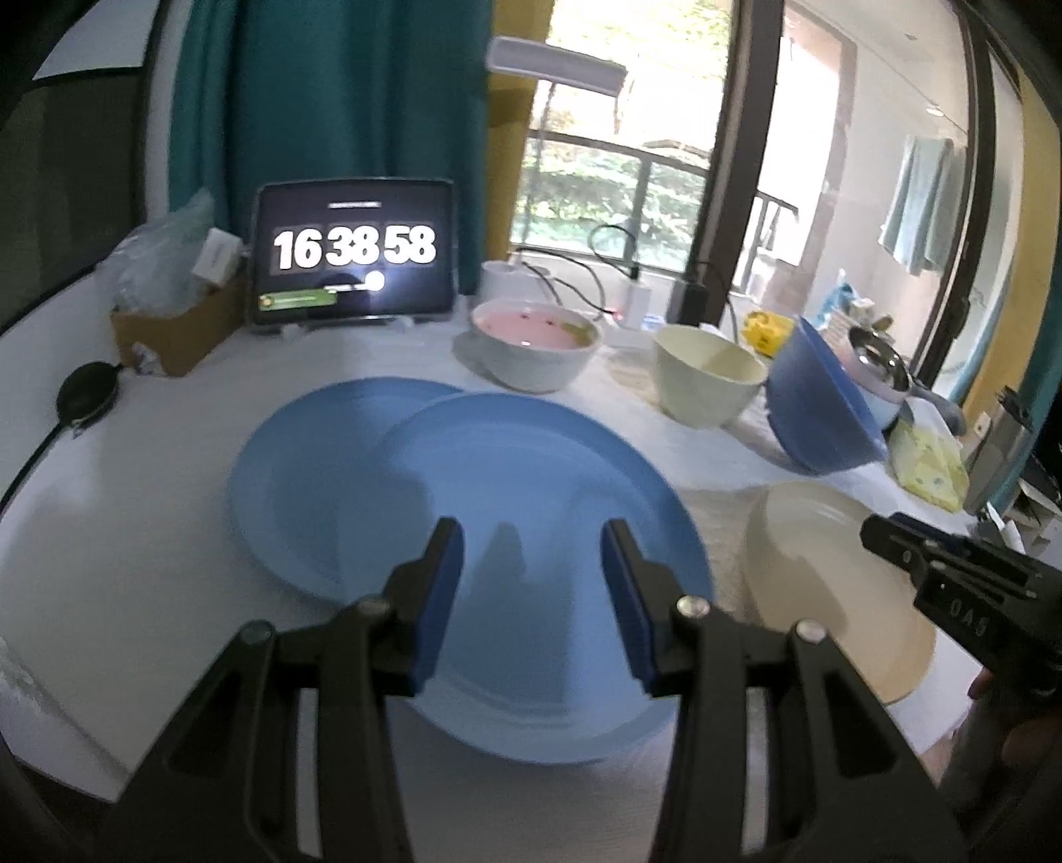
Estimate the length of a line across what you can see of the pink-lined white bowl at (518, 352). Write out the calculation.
True size ≈ 10.1 cm
Opposite edges: (476, 342), (593, 353)
Apparent size = √((593 - 476)² + (353 - 342)²) = 118 px
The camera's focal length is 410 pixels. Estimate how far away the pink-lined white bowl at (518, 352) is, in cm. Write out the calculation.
Distance from the camera = focal length · true size / apparent size = 410 · 10.1 / 118 = 35.1 cm
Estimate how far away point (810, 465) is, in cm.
30.9
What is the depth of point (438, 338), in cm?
43.5
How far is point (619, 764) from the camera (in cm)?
13.5
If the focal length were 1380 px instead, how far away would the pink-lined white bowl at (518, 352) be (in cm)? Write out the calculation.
Distance from the camera = focal length · true size / apparent size = 1380 · 10.1 / 118 = 118.1 cm
